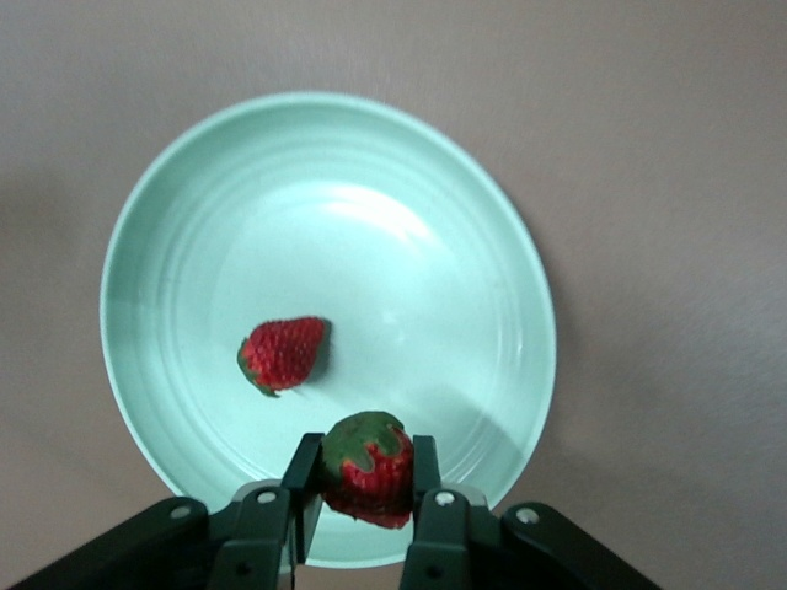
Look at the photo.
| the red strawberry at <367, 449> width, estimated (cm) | 2.5 |
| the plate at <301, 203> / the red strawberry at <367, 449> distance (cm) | 11.5 |
